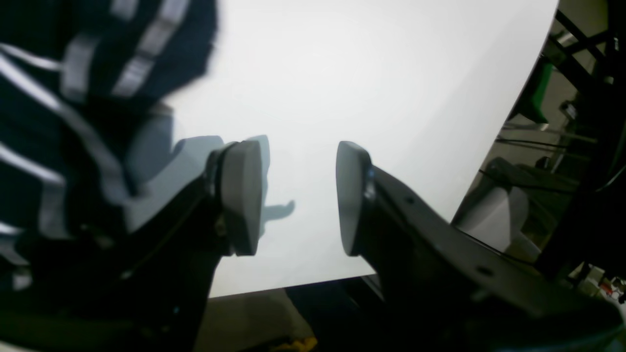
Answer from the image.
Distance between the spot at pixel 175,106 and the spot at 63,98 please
5.2 cm.
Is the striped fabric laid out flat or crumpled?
Crumpled
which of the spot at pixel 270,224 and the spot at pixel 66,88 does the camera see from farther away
The spot at pixel 270,224.
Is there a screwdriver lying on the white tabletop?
No, there is no screwdriver on the tabletop.
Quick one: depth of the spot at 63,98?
13.6 cm.
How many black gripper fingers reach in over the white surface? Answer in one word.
Two
